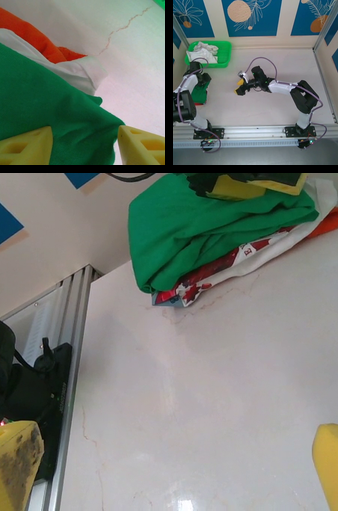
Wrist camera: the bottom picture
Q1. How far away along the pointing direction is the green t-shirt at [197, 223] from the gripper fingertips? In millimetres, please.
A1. Still 241 millimetres.

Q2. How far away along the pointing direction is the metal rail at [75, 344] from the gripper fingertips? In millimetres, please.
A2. Still 319 millimetres.

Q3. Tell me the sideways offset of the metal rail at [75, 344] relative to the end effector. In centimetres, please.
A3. Approximately 15.3 centimetres to the left.

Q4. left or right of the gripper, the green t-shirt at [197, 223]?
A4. Hmm, right.

